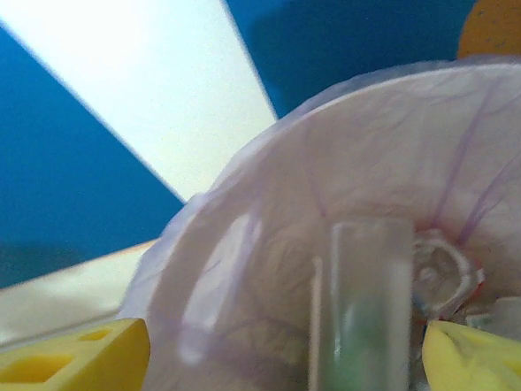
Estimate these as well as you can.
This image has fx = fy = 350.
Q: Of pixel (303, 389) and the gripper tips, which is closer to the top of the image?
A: the gripper tips
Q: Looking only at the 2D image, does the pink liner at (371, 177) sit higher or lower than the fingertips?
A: higher
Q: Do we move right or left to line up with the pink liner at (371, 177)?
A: right
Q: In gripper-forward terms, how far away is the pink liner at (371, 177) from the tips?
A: 14.8 cm
